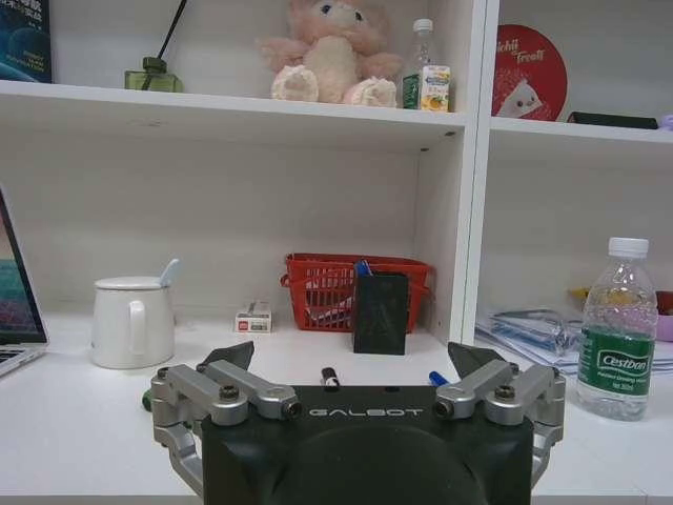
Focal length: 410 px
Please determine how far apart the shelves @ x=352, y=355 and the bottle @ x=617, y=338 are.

29.7 centimetres.

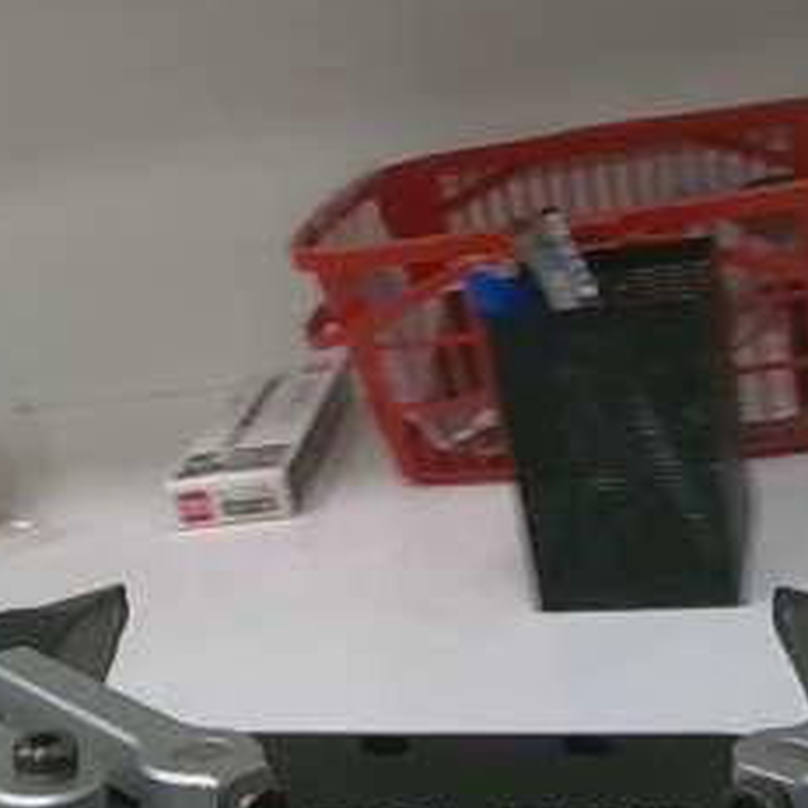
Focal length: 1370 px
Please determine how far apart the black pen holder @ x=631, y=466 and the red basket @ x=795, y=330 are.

12.1 centimetres.

